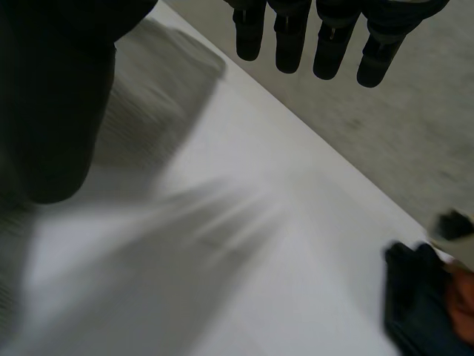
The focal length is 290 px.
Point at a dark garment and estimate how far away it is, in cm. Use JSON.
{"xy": [417, 320], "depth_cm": 25.4}
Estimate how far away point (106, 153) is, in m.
0.26
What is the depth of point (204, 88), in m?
0.49
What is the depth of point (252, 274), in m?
0.25
